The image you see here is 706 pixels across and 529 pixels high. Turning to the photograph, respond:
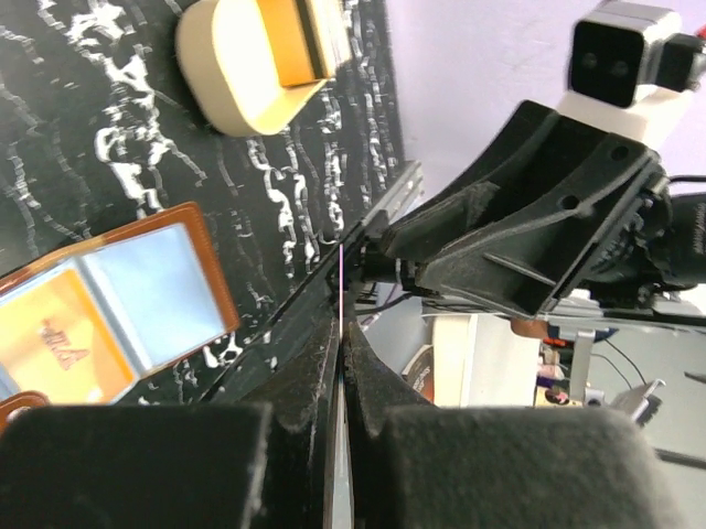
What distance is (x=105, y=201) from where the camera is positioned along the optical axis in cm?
26.7

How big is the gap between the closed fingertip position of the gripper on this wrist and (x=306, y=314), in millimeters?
353

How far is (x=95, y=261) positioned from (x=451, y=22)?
632mm

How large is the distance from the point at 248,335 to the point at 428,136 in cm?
53.4

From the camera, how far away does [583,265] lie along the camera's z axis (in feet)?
0.739

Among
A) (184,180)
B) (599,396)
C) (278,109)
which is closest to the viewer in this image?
(184,180)

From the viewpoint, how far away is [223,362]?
14.78 inches

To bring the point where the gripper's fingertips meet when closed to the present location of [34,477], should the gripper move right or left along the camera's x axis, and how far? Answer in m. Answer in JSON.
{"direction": "left", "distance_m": 0.020}

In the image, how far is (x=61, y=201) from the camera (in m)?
0.244

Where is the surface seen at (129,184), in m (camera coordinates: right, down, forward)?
(-0.141, -0.055, 0.282)

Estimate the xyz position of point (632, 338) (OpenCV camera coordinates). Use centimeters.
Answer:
(58.4, 14.5, 86.9)

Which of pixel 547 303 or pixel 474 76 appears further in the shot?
pixel 474 76

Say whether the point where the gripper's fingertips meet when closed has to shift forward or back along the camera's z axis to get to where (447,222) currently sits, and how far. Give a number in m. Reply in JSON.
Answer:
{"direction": "forward", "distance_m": 0.074}

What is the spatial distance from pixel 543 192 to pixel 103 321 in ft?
0.866

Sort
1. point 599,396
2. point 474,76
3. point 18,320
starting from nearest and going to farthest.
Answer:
point 18,320 → point 474,76 → point 599,396

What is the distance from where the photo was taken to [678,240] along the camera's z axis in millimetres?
247

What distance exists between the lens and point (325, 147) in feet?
1.674

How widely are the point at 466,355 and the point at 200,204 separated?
0.751 m

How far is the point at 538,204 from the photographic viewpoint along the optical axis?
0.665ft

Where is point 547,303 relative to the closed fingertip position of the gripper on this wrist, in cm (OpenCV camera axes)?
(11.0, 0.0, 8.0)

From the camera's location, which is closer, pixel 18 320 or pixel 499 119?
pixel 18 320

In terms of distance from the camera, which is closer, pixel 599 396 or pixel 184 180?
pixel 184 180

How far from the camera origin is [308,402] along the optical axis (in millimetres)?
75

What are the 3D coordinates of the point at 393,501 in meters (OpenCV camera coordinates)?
(0.003, 0.016, 0.030)

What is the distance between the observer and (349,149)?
22.26 inches

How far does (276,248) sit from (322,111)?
6.96 inches

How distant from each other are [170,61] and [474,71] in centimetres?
53.1
